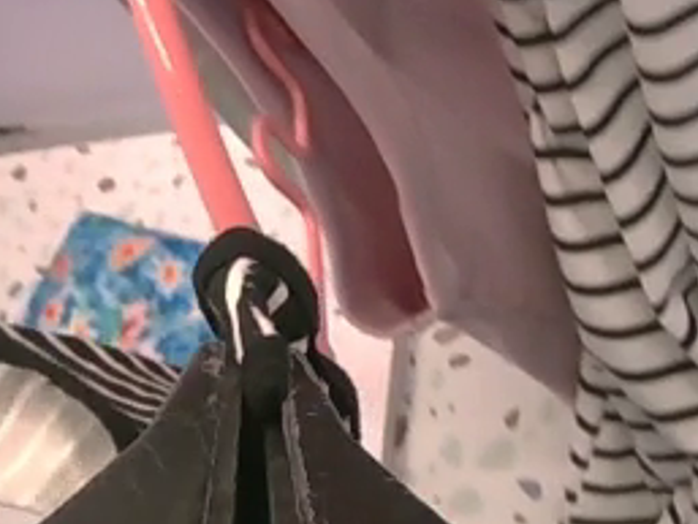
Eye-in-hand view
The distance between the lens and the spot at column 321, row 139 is 35.2 centimetres.
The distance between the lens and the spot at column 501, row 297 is 44.9 centimetres.
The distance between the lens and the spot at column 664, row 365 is 42.7 centimetres.
